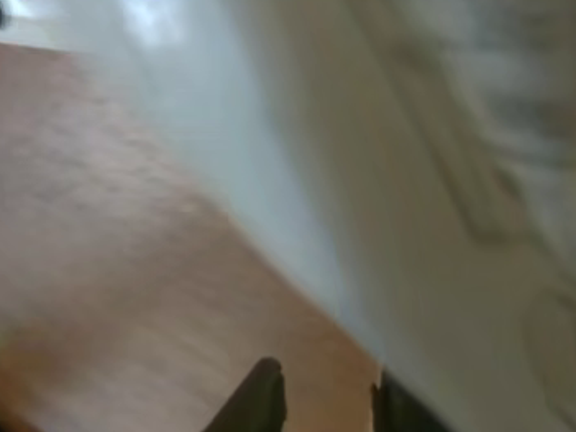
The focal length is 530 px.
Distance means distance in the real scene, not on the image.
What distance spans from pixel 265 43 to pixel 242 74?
0.01 meters

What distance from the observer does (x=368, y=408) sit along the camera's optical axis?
161 millimetres

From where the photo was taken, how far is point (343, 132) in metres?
0.12

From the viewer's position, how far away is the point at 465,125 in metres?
0.11

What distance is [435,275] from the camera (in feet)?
0.41

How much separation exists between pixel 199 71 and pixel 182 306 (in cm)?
8.6

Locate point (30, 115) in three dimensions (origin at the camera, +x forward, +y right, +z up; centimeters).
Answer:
(18.7, -8.8, 3.5)

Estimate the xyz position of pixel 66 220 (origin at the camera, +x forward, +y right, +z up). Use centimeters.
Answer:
(20.2, -8.1, -0.2)

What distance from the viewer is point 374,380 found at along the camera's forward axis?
15.5cm

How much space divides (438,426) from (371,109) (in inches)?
2.74

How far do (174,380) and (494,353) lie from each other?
127 mm

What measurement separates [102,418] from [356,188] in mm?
186

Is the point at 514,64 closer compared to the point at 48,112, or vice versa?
the point at 514,64

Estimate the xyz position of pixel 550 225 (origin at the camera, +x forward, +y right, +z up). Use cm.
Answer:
(10.7, 5.5, -0.2)

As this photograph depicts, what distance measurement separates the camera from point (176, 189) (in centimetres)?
16.5

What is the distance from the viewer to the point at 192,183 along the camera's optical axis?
160 mm

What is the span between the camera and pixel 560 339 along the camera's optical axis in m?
0.12

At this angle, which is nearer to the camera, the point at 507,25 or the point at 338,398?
the point at 507,25

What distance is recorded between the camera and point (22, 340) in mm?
258

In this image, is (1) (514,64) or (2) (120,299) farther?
(2) (120,299)

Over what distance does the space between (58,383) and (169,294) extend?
0.356 ft

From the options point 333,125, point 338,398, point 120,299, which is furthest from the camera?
point 120,299

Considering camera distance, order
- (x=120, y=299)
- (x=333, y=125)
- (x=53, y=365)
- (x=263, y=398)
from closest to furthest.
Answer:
(x=263, y=398), (x=333, y=125), (x=120, y=299), (x=53, y=365)
